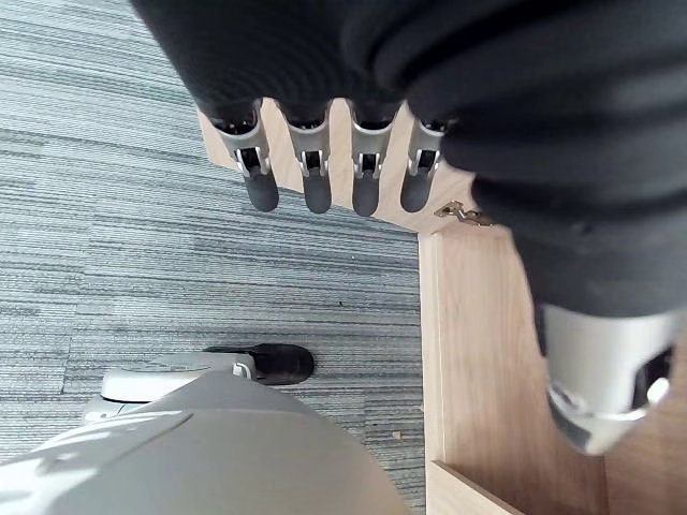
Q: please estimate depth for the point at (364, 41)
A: Depth: 1.9 in.
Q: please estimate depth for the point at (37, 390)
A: Depth: 18.1 in.
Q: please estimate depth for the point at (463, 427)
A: Depth: 22.4 in.
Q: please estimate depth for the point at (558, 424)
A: Depth: 2.6 in.
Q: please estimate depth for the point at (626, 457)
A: Depth: 23.4 in.
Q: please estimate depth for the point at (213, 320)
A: Depth: 21.6 in.
